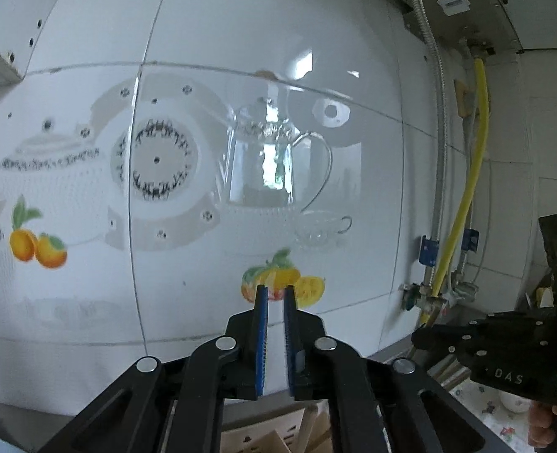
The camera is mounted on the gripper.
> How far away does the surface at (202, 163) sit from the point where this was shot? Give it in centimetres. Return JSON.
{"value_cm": 20.5}
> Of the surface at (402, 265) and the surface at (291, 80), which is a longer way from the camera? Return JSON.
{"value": "surface at (402, 265)"}
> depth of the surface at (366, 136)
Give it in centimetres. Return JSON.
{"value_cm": 28.4}
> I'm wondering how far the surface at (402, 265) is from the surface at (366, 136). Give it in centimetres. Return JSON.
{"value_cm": 19.8}
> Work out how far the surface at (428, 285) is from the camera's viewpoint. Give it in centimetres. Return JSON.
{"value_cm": 34.3}
